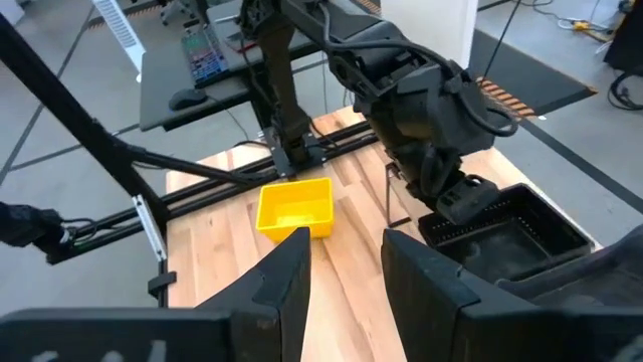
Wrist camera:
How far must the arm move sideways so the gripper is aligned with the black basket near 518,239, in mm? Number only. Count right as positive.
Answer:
265
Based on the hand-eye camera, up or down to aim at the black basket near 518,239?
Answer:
down
